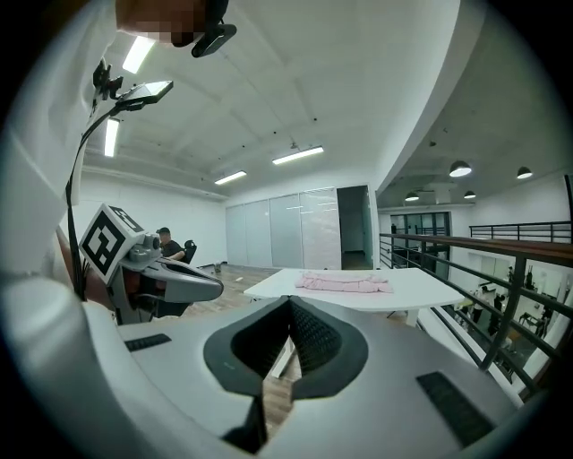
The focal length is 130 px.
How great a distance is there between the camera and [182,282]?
122 millimetres
